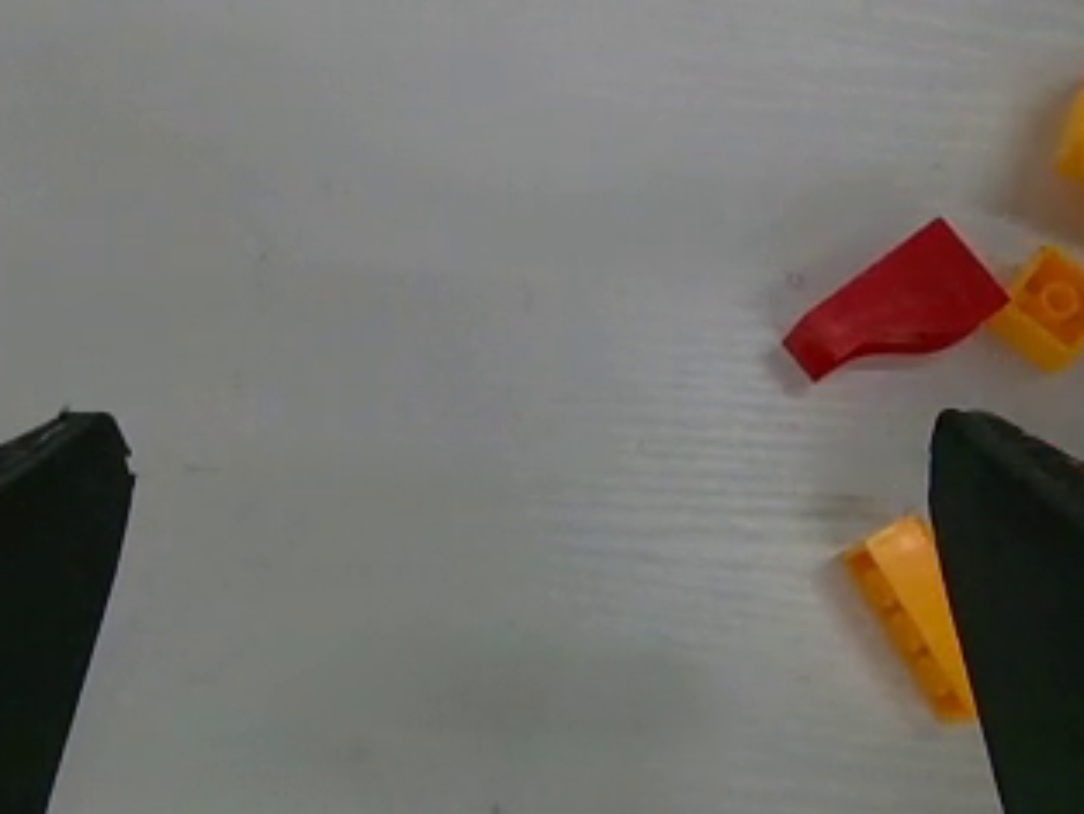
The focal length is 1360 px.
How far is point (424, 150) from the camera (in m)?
0.244
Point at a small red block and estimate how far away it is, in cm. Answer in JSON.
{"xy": [926, 292], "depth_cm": 22.9}
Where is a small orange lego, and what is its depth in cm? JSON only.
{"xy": [1058, 299], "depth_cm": 23.7}
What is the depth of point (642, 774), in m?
0.213
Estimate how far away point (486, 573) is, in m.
0.221
